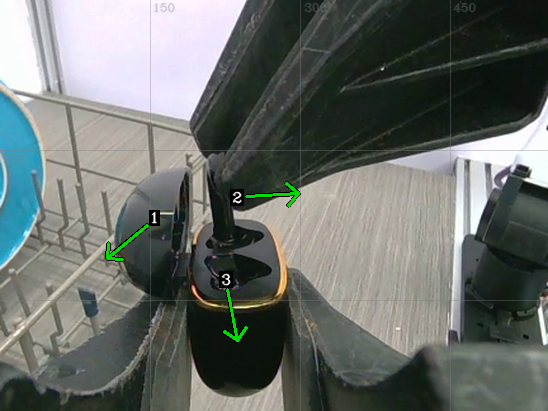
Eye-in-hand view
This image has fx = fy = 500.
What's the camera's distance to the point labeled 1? Looks like 51.1 centimeters.
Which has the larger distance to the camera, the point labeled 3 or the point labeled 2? The point labeled 2 is deeper.
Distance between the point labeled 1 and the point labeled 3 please It's about 43.8 centimeters.
